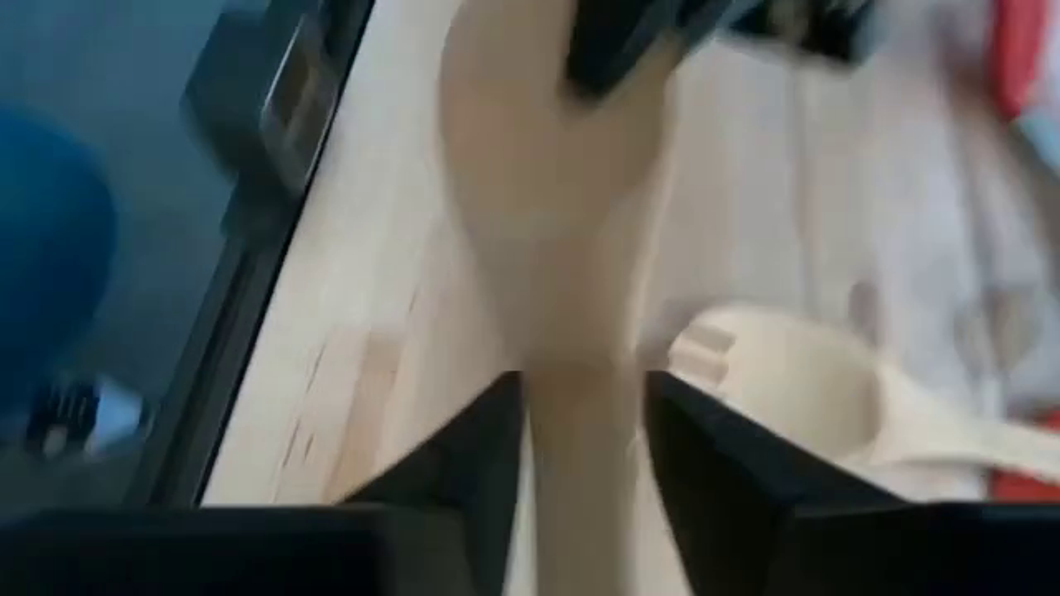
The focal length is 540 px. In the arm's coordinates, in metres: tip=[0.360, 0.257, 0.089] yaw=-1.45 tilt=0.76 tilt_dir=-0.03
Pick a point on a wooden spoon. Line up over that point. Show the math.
Wooden spoon: at (555, 184)
Going straight down, the gripper lands at: (532, 448)
Error right in the picture ≈ -0.006 m (measured parallel to the ground, though from here the point appears right of the landing spot)
Error up in the picture ≈ 0.055 m
Picture right, in the arm's axes = (cos(yaw), sin(yaw)) = (cos(-1.45), sin(-1.45)) = (0.121, -0.993)
Picture up, in the arm's axes = (-sin(yaw), cos(yaw)) = (0.993, 0.121)
Move = error right × picture right + error up × picture up = -0.006 × (0.121, -0.993) + 0.055 × (0.993, 0.121) = (0.054, 0.013) m
Goal = tip + move = (0.360, 0.257) + (0.054, 0.013) = (0.414, 0.270) m
Distance to move = √(0.054² + 0.013²) = 0.056 m
Lined up already (within 0.02 m)? 0.056 ≥ 0.02, so no
